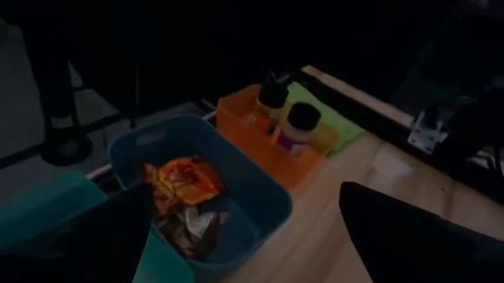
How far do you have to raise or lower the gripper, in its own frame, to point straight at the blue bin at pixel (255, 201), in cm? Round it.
14 centimetres down
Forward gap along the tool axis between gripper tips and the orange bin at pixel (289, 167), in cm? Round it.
31 centimetres
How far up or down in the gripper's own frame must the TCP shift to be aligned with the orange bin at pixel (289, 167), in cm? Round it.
13 centimetres down
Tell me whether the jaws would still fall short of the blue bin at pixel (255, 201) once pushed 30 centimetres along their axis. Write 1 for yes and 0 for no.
0
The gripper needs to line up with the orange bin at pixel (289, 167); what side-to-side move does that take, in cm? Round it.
9 centimetres to the right
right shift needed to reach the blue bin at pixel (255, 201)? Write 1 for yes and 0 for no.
1
